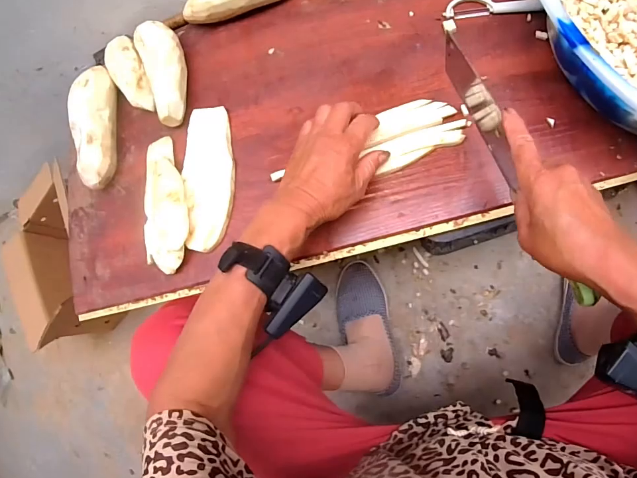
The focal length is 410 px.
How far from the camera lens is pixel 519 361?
24.68 inches

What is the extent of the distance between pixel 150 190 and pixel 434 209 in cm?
35.5

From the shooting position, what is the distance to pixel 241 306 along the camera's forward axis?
1.084 ft

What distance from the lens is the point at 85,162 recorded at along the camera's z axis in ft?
1.64

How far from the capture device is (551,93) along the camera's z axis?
1.343 feet

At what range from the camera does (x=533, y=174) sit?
0.26m

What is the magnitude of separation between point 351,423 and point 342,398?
297mm

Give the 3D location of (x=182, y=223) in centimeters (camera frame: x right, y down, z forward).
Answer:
(-16.6, -1.8, 47.3)

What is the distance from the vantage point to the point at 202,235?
478 mm

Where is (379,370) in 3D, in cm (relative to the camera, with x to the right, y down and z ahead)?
(8.6, 19.9, 59.1)

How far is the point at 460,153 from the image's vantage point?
1.403 ft

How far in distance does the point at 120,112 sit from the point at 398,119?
1.386ft

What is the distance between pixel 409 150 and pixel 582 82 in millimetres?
217

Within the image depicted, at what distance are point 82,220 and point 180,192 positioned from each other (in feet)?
0.73

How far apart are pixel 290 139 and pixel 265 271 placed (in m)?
0.20

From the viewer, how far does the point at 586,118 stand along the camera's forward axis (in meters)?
0.39

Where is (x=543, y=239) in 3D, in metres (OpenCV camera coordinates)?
(0.159, 0.001, 0.259)

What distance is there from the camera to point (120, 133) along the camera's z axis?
55.4cm
